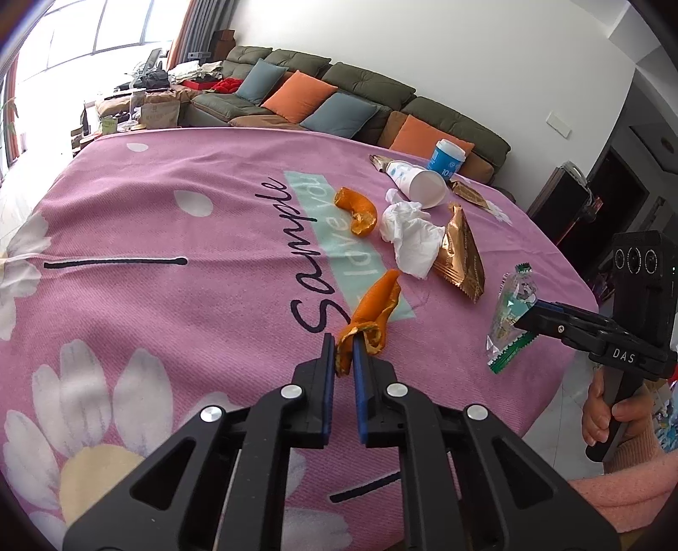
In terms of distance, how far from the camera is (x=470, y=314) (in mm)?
199

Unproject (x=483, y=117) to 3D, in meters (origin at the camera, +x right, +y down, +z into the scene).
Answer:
(0.854, -0.942, 1.206)

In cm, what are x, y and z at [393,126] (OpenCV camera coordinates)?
(28.2, -82.5, 128.3)

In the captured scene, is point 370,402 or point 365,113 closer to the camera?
point 370,402

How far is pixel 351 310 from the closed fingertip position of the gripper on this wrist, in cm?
3.3

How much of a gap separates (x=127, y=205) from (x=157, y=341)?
0.407 ft

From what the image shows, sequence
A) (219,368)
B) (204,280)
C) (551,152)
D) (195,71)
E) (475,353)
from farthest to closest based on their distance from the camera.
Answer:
(195,71) → (551,152) → (475,353) → (204,280) → (219,368)

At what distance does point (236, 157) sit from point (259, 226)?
0.120 metres

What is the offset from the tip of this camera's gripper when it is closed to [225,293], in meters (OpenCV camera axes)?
(-0.066, -0.023, 0.005)

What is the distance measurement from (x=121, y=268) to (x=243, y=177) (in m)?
0.144

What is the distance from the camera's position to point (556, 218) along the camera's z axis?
50.51 inches

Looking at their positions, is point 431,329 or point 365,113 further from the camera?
point 365,113

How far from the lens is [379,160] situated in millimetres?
353

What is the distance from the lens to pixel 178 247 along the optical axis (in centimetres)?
14.4

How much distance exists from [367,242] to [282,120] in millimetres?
1574

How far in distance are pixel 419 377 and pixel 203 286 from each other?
0.136 meters

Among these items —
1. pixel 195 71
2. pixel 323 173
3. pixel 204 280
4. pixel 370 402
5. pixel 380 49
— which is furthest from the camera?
pixel 195 71

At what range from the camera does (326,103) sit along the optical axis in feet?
4.457

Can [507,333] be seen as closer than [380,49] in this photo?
Yes

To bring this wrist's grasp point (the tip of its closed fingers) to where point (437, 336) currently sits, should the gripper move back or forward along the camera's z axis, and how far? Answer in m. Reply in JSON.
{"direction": "forward", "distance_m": 0.039}

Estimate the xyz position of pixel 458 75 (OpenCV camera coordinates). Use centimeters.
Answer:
(71.8, -122.5, 115.0)

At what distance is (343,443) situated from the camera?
0.332 ft

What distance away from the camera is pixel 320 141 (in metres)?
0.347

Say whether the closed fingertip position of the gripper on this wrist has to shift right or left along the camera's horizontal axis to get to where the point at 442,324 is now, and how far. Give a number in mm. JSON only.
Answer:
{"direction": "right", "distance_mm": 73}

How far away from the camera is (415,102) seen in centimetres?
127.5

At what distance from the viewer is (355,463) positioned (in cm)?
9.5

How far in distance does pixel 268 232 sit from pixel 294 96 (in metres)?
1.693
